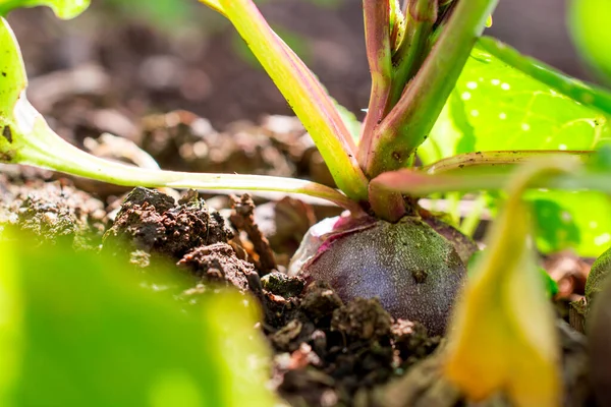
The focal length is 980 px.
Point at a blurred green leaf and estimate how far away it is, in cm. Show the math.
Location: (506, 312)
Opposite edges: (500, 392), (522, 166)
Size in pixels = √((522 − 500)² + (392 − 166)²) = 227 px
Real size ≈ 5.4 cm
Depth = focal length × real size ÷ size in pixels = 980 × 5.4 ÷ 227 = 23.3 cm
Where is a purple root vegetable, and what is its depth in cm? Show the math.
Location: (387, 264)
Opposite edges: (301, 245), (462, 282)
Size in pixels = √((462 − 301)² + (282 − 245)²) = 165 px
Real size ≈ 5.4 cm
Depth = focal length × real size ÷ size in pixels = 980 × 5.4 ÷ 165 = 32.1 cm
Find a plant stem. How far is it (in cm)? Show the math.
Location: (133, 176)
Opposite edges: (11, 142), (359, 207)
Size in pixels = √((359 − 11)² + (207 − 142)²) = 354 px
Real size ≈ 11.4 cm
Depth = focal length × real size ÷ size in pixels = 980 × 11.4 ÷ 354 = 31.6 cm
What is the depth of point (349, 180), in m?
0.33
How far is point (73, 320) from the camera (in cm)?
22.8
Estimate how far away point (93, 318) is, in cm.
22.9
